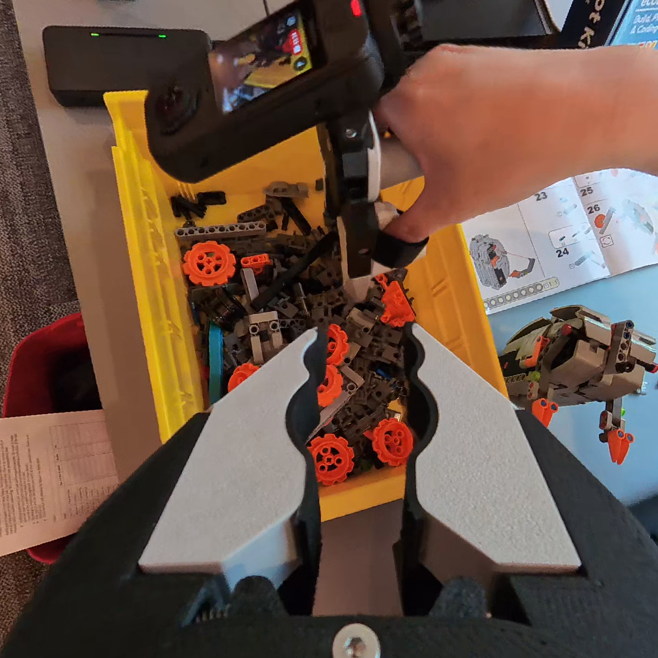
Question: How do the yellow bin at (148,249) and the red container at (46,369) compare, which is closer to the camera?
Answer: yellow bin

Question: Estimate how far from the lens point (571,443) is. Give it in mm. Roughly is fine. Just the number.
Answer: 363

Question: What is the true 3D distance from the paper sheet at (36,481) to the yellow bin at (148,249) in mm? Roughly is fine. Just the number.
Answer: 663

Question: I need the depth offset of the open instruction booklet at (592,227) relative to the partly built grey model at (576,359), please. Give it in mm. Roughly is fine. Just the number.
Answer: 157

Question: Which has more distance from the camera: the paper sheet at (36,481) or point (351,237)?
Answer: paper sheet at (36,481)

Question: Estimate how far from the lens point (457,409) is. Give it in mm. Roughly is fine. Just the number.
Answer: 91

Question: Which one is more distant from the lens: point (210,105) or point (38,497)?
Answer: point (38,497)

Question: Out of point (125,216) and point (16,332), which is closer in?
Answer: point (125,216)

